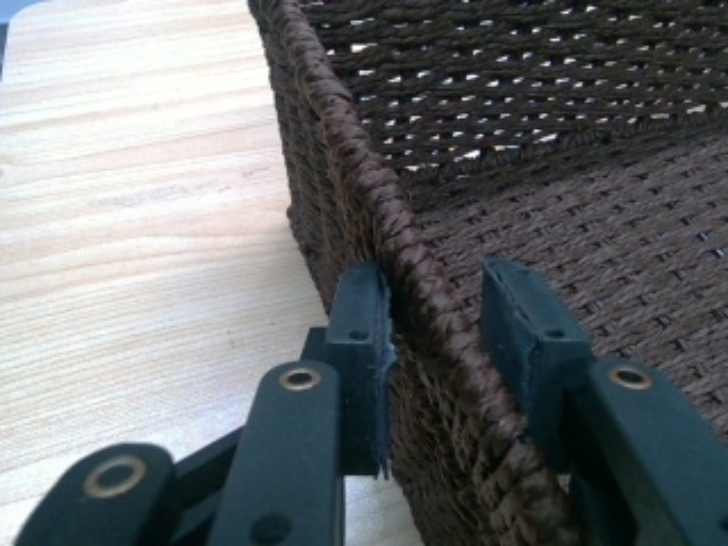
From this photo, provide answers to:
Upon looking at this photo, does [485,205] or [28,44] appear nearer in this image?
[485,205]

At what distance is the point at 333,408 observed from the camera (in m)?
0.07

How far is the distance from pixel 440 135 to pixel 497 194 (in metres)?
0.04

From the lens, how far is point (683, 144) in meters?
0.26

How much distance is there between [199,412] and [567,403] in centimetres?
15.8

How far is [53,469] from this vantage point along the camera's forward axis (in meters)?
0.18

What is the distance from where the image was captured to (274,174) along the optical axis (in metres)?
0.27

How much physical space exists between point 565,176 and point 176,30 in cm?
27.7

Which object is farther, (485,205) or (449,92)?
(485,205)

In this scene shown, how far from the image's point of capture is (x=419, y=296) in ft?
0.28

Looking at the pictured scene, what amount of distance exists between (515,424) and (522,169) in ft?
0.66

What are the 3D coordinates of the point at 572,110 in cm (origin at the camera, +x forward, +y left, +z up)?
(24.1, -10.4, 8.1)

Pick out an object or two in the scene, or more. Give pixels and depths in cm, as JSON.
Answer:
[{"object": "basket", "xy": [401, 240], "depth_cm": 9.2}]

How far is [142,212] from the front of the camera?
25.1cm

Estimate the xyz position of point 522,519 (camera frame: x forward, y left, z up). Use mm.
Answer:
(68, -22, -35)

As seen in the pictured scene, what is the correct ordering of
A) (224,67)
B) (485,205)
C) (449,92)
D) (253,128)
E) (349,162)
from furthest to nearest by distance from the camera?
(224,67)
(253,128)
(485,205)
(449,92)
(349,162)

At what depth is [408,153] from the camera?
228mm

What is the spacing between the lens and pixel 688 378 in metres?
0.19
